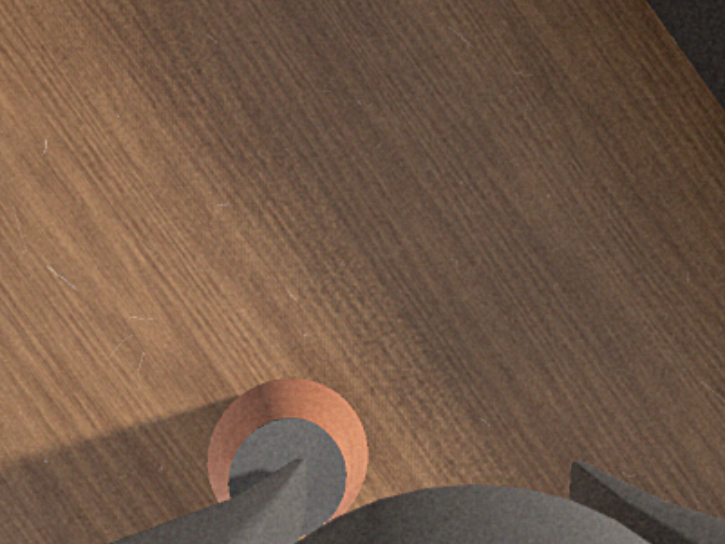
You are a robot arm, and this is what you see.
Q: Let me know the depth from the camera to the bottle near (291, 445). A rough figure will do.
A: The depth is 0.16 metres.
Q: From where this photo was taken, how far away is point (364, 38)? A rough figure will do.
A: I'd estimate 0.36 metres.
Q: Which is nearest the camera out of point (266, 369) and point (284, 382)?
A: Point (284, 382) is closer.
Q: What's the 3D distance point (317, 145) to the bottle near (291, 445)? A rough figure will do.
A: Straight line: 0.22 metres.
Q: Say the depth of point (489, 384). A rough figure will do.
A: It's roughly 0.33 metres from the lens.
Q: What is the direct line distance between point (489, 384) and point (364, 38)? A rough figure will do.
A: 0.21 metres
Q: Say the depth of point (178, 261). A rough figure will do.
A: Roughly 0.33 metres from the viewpoint.
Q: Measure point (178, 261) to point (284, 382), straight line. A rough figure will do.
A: About 0.15 metres, straight-line.
